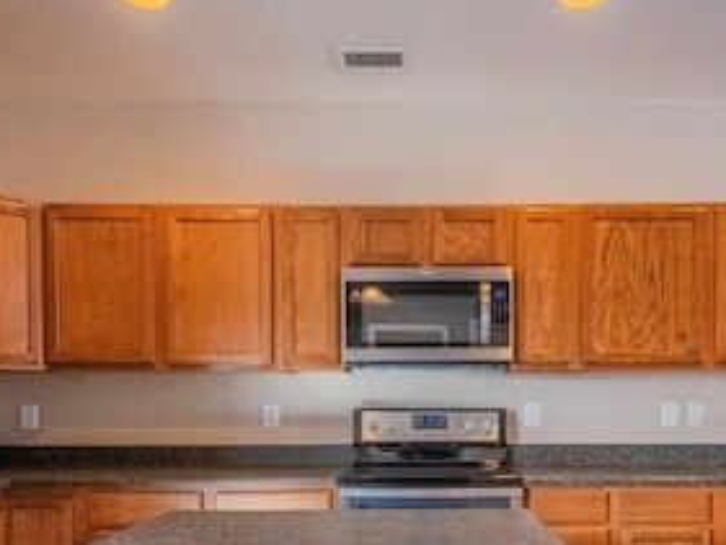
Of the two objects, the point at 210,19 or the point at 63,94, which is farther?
the point at 63,94

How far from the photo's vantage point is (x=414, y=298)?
3.36m

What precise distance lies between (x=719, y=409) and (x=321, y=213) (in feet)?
7.14

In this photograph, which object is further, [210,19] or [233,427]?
[233,427]

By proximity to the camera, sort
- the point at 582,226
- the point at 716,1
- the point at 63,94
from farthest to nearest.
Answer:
the point at 63,94, the point at 582,226, the point at 716,1

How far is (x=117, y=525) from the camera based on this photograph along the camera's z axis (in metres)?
3.19

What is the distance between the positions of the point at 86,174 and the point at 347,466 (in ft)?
6.42

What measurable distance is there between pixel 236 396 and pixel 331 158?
129 centimetres

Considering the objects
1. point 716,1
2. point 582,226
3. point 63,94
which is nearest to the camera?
point 716,1

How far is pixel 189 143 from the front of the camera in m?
4.01

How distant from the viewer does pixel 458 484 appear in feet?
10.0

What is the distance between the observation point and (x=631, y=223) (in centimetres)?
336

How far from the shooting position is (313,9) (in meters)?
3.01

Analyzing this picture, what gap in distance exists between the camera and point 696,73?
3408 millimetres

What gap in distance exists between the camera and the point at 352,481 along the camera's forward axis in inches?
122

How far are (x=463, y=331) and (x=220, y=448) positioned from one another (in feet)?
4.54

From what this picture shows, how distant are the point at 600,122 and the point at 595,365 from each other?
1.27 meters

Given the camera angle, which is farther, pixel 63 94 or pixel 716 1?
pixel 63 94

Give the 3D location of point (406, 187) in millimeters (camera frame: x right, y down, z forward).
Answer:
(247, -408, 3863)

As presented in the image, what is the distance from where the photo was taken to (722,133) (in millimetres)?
3681

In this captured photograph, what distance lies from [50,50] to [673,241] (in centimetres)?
282

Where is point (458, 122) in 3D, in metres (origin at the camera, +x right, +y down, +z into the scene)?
(0.51, -0.73, 3.86)

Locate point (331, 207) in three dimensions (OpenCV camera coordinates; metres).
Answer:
(-0.12, -0.27, 3.55)
